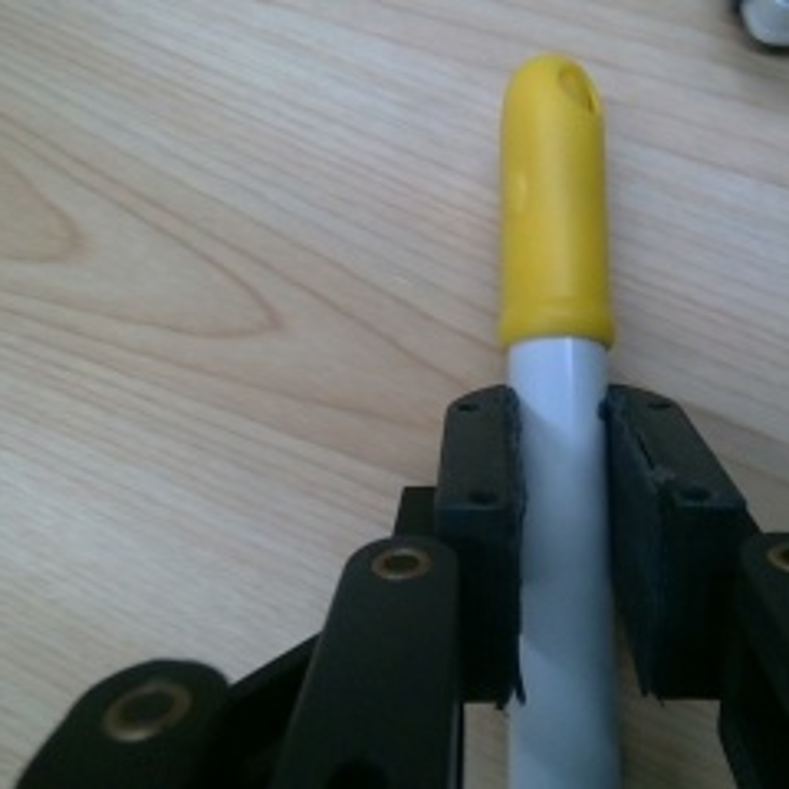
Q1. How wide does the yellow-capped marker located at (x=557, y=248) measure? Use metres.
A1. 0.013 metres

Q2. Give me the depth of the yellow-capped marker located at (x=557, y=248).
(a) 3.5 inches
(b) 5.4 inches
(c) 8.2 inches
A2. a

